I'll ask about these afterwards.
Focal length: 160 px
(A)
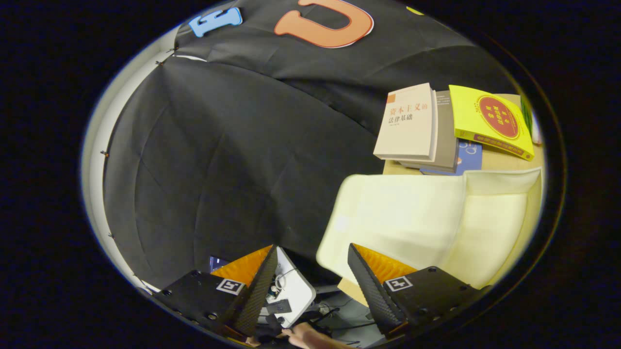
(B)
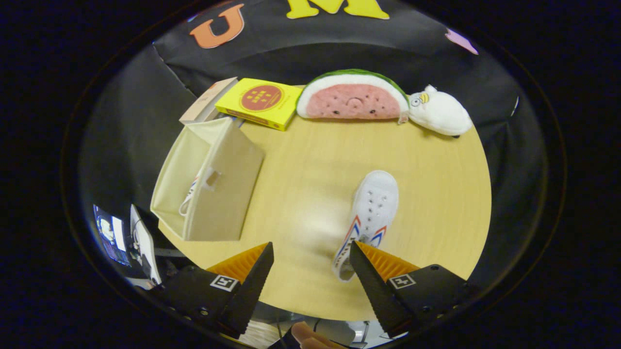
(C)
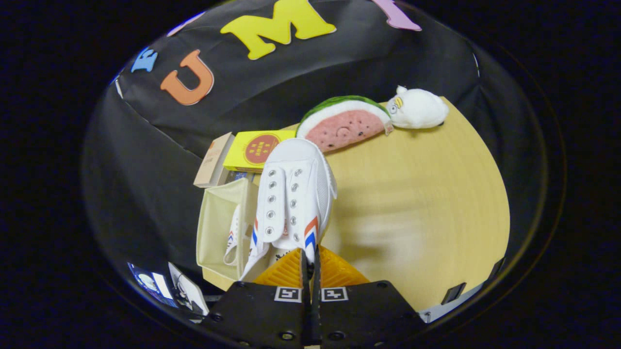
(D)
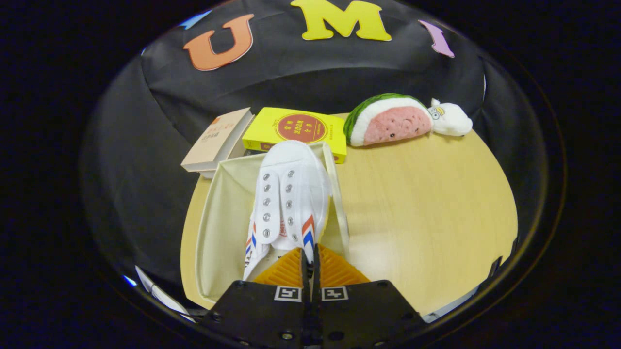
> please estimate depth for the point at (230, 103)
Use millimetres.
469 mm.
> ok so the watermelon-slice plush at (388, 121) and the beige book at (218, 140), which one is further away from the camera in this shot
The beige book.
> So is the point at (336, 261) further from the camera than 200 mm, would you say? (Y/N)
N.
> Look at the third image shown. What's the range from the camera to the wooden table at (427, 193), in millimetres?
204 mm.
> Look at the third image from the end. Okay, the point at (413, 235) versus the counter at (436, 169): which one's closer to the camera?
The point at (413, 235).
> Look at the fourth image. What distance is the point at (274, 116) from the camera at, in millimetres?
313 mm.
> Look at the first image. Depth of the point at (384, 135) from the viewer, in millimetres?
403 mm.
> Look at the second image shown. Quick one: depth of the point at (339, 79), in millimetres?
283 mm.
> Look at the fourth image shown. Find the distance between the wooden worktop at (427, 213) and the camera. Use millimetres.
213 mm.
